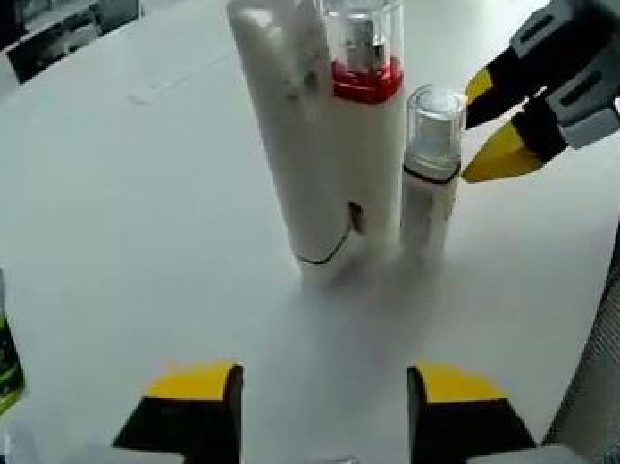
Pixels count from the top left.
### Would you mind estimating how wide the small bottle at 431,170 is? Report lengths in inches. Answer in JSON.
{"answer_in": 1.2}

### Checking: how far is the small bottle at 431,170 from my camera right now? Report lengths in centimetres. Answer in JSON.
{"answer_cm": 19.3}

